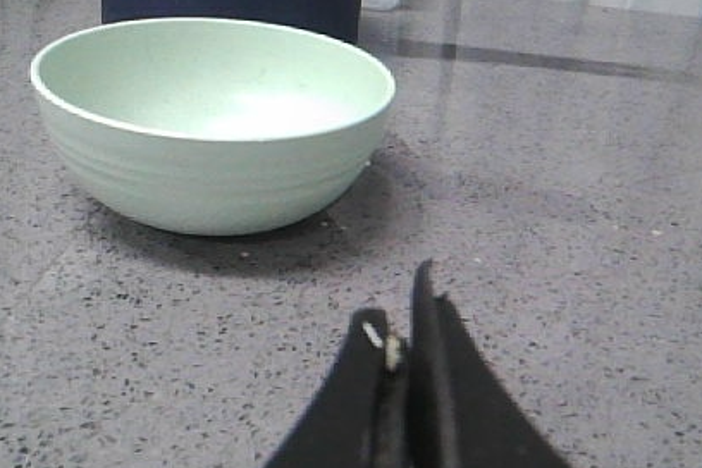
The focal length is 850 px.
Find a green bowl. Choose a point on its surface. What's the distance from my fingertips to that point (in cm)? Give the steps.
Where the fingertips would meet: pixel (412, 370), depth ≈ 11.7 cm
Green bowl: pixel (214, 121), depth ≈ 38.3 cm
Forward = object depth - fingertip depth = 38.3 - 11.7 = 26.6 cm
Right of the fingertips ≈ -8.3 cm
Down from the fingertips ≈ -4.0 cm
Straight-line distance = √(forward² + right² + down²) = √(26.6² + (-8.3)² + (-4.0)²) = 28.2 cm
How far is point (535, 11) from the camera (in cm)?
71.0
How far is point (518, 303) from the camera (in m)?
0.30
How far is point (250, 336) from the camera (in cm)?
26.6
